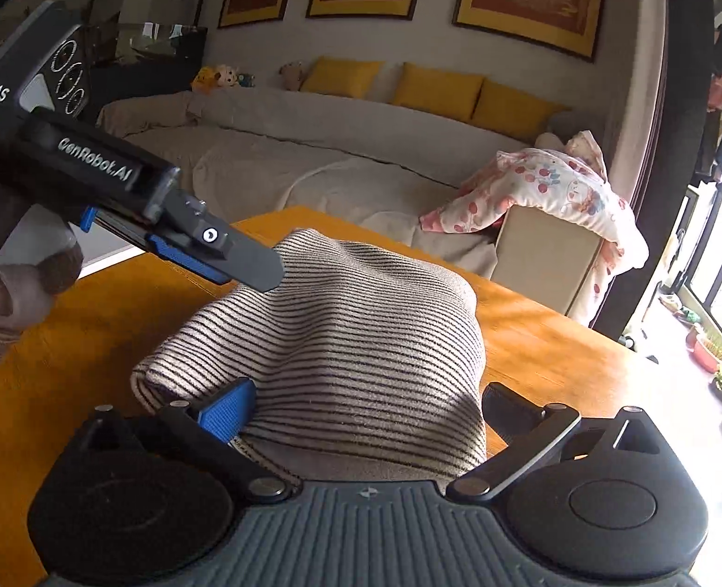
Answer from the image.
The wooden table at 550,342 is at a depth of 0.33 metres.
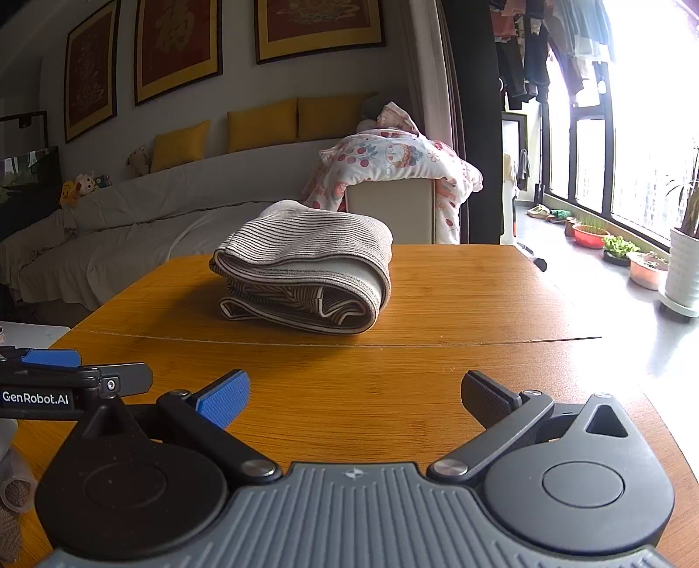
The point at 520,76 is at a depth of 1.81 metres.
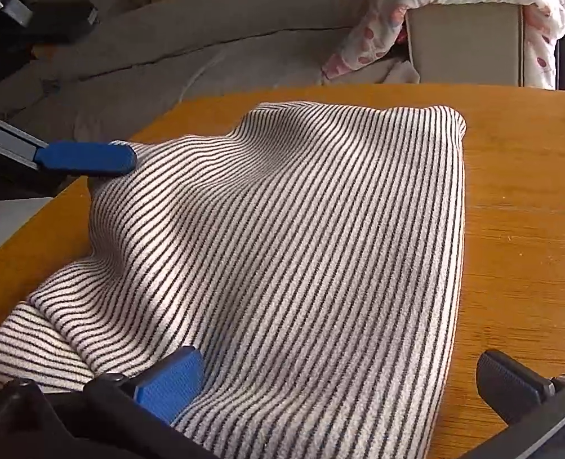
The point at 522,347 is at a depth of 0.16 metres.
